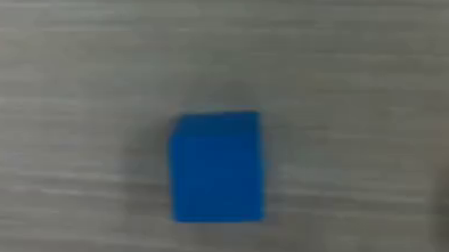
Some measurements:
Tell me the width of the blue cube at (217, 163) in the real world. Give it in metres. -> 0.026
